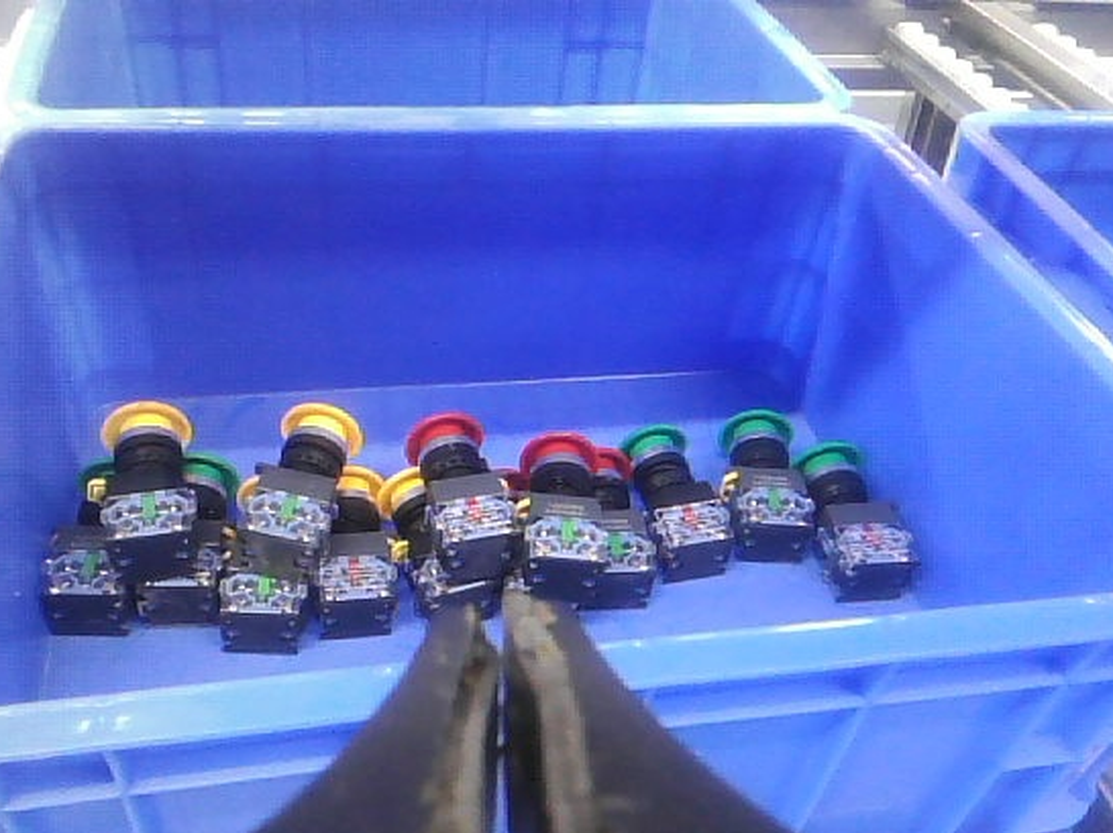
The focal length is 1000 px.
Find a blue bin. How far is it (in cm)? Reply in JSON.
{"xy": [96, 51], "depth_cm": 63.0}
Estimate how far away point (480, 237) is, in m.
0.516
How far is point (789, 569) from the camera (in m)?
0.496
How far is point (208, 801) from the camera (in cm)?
26.4
